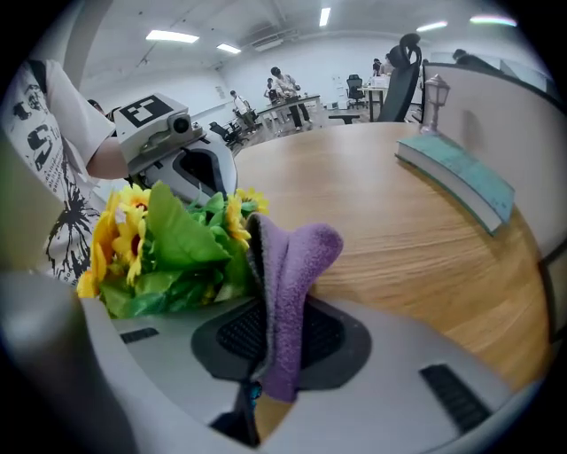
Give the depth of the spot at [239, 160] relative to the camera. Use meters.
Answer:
about 0.459m
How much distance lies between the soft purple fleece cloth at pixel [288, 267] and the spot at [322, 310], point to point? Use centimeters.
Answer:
about 3.5cm
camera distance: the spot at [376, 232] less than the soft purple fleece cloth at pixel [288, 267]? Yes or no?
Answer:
no
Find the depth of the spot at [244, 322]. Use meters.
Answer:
about 0.065m
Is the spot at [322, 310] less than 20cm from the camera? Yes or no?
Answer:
yes
